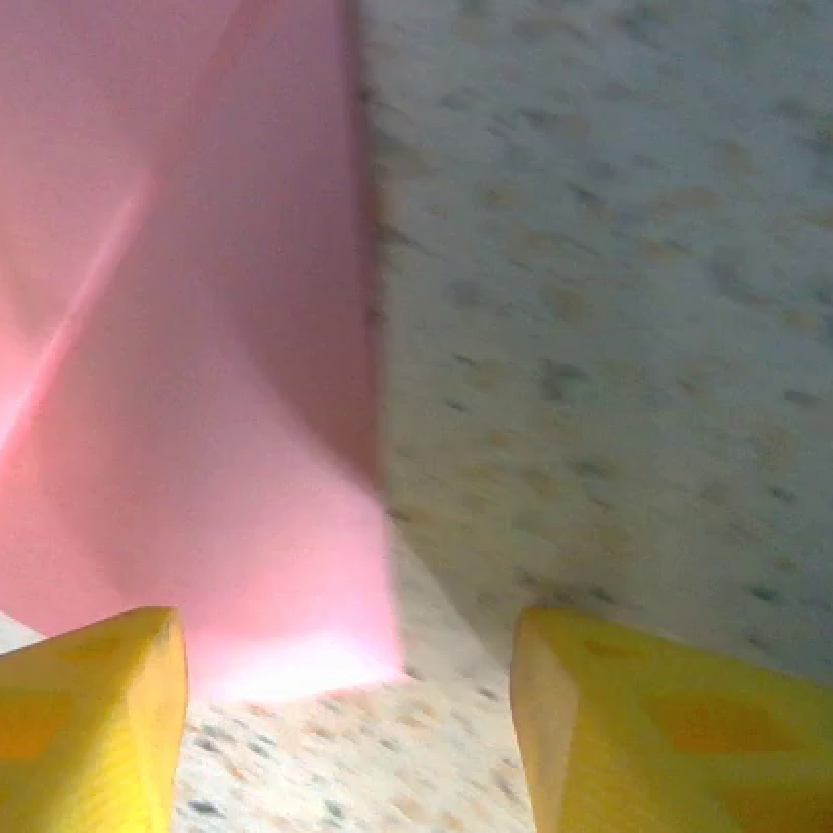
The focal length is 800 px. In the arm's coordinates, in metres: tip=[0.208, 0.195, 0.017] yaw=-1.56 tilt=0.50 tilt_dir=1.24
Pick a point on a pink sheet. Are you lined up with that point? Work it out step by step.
Pink sheet: at (121, 362)
Going straight down, the gripper lands at: (381, 605)
Offset right in the image: about -0.039 m
Offset up in the image: about 0.027 m
Image right, in the arm's axes = (cos(yaw), sin(yaw)) = (cos(-1.56), sin(-1.56)) = (0.011, -1.000)
Image up, in the arm's axes = (-sin(yaw), cos(yaw)) = (1.000, 0.011)
Move = offset right * image right + offset up * image up = -0.039 * (0.011, -1.000) + 0.027 * (1.000, 0.011) = (0.027, 0.039) m
New position = tip + move = (0.208, 0.195) + (0.027, 0.039) = (0.235, 0.234) m
Distance to move = sqrt(0.027^2 + 0.039^2) = 0.047 m
Lined up (within 0.02 m)? 0.047 >= 0.02, so no
